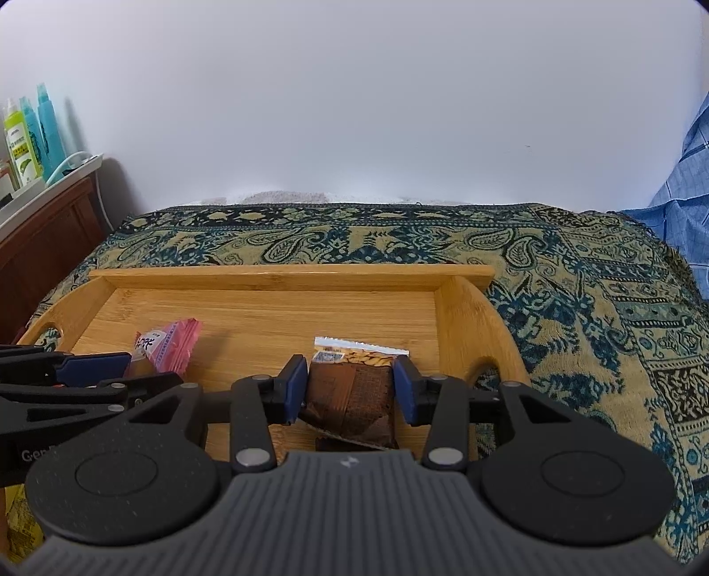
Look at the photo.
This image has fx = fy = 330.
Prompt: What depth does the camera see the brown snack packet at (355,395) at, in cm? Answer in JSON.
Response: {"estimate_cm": 13.9}

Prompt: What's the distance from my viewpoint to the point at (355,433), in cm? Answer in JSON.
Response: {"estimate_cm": 13.4}

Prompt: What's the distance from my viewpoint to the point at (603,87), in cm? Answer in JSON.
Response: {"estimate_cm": 28.3}

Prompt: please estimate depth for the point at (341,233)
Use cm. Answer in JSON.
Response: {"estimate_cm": 33.2}

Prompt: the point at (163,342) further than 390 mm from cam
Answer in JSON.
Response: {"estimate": false}

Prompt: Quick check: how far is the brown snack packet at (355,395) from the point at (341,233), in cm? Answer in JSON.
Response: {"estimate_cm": 21.7}

